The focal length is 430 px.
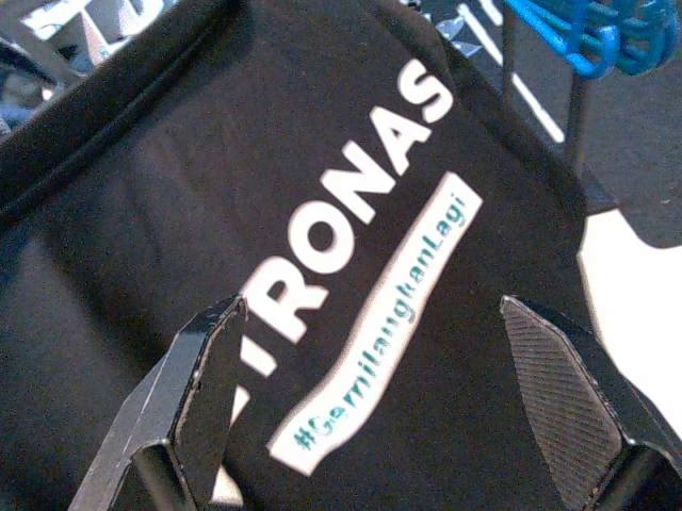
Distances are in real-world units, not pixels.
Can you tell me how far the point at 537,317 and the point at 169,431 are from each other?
7.8 cm

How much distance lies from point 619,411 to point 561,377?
0.016 m

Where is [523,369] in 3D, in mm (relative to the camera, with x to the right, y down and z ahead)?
(45, 29, 103)

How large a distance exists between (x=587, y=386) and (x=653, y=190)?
1162 mm

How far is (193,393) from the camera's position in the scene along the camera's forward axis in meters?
0.076

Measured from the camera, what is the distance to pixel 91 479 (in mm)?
68

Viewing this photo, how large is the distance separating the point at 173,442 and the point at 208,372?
1.8 centimetres

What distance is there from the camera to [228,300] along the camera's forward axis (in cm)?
10.7

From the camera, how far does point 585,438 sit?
0.075m

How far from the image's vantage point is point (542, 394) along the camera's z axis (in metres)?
0.093

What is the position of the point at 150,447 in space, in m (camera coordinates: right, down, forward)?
(-0.029, 0.030, 0.065)

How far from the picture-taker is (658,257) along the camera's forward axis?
3.159ft

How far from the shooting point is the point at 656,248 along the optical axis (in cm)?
96.9

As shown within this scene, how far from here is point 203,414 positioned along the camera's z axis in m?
0.077

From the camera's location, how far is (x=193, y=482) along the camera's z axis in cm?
7.1

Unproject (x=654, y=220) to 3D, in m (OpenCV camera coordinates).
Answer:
(0.729, -0.065, 0.984)
